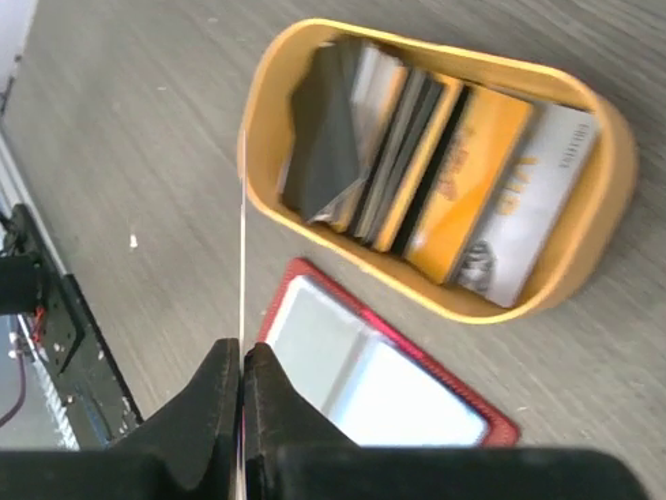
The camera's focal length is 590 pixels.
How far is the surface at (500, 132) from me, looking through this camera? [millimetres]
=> 260 mm
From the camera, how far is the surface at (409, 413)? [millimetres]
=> 302 mm
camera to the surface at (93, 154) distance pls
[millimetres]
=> 530 mm
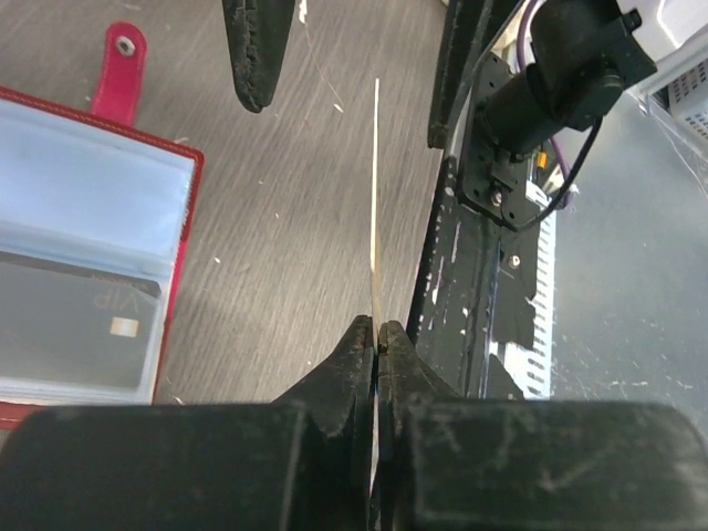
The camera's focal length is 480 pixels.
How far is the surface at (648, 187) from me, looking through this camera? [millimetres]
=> 581 mm
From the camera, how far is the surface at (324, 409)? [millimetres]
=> 77 mm
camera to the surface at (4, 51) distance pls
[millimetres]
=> 256 mm
